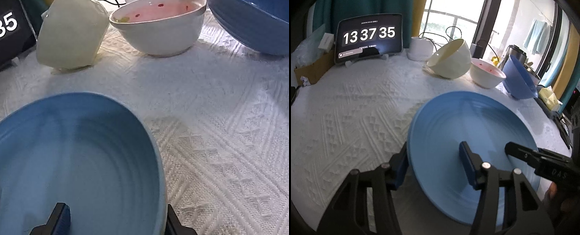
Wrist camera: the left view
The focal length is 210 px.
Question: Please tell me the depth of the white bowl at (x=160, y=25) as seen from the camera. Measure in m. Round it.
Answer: 0.19 metres.

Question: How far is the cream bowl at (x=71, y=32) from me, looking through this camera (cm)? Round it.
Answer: 21 centimetres.

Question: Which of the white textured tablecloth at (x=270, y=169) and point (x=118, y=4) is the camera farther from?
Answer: Point (x=118, y=4).

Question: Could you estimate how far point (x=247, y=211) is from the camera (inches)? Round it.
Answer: 4 inches.

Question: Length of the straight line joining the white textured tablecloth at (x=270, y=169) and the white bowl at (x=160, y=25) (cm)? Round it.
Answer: 16 centimetres.

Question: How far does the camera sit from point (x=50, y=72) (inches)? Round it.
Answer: 12 inches.

